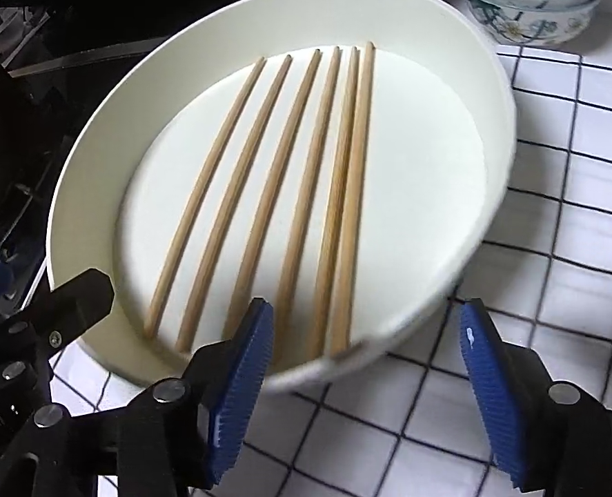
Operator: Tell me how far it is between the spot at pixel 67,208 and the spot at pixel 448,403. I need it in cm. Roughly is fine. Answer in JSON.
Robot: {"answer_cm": 26}
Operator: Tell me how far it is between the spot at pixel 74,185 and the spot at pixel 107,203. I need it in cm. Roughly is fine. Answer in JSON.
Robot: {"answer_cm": 3}
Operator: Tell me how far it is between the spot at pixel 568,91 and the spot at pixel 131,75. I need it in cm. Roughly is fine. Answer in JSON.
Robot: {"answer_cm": 32}
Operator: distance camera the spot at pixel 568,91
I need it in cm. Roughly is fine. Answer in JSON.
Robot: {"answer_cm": 23}
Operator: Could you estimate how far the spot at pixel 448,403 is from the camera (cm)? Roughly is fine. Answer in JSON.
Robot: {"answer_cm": 19}
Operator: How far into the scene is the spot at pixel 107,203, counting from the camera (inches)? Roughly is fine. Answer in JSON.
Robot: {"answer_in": 12}
